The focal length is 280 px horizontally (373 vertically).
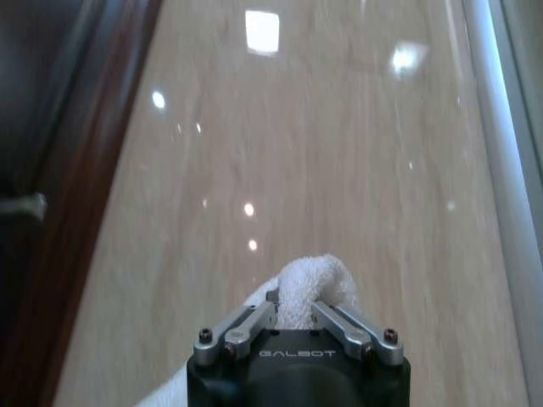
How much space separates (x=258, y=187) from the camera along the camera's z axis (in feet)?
1.022

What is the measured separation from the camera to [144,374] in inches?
9.76

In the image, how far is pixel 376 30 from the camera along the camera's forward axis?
0.397 metres

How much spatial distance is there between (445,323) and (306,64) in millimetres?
282

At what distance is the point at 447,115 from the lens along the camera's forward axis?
0.355m

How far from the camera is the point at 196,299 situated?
27.0 centimetres

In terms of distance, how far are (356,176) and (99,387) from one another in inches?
11.88

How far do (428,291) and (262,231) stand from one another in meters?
0.178

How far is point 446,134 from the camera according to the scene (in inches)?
13.63

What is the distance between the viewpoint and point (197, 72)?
360 mm

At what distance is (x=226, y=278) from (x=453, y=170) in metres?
0.282

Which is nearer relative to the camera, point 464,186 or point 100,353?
point 100,353

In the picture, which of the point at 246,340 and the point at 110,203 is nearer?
the point at 246,340

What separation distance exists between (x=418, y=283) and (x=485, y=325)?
0.231 feet

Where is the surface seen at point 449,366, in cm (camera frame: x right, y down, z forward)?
(16.6, 11.5, 26.0)

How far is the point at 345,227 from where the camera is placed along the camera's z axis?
0.985 feet

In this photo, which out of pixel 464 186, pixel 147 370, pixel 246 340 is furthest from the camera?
pixel 464 186

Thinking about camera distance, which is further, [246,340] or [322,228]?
[322,228]

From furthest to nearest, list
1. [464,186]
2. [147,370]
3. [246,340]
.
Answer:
[464,186] > [147,370] > [246,340]

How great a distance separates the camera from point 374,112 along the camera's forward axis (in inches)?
13.83

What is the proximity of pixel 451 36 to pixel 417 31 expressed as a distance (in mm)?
49

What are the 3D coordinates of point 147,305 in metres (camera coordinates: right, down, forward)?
(-0.124, 0.072, 0.267)

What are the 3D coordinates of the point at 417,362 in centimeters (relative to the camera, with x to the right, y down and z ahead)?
(13.5, 11.1, 25.9)
